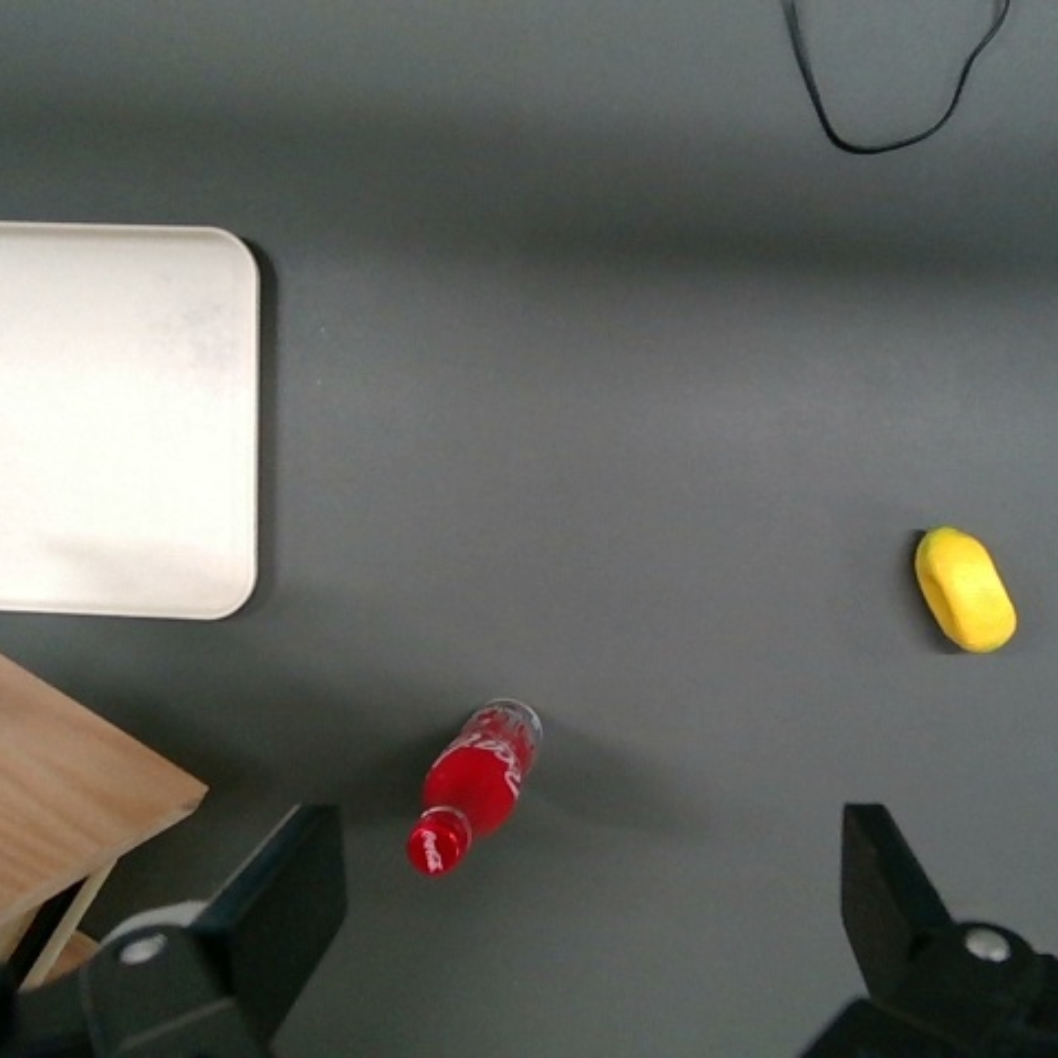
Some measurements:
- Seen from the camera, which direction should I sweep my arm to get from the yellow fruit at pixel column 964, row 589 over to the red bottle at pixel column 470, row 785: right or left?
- Left.
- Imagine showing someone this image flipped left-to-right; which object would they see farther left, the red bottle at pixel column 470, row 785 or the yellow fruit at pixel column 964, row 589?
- The yellow fruit.
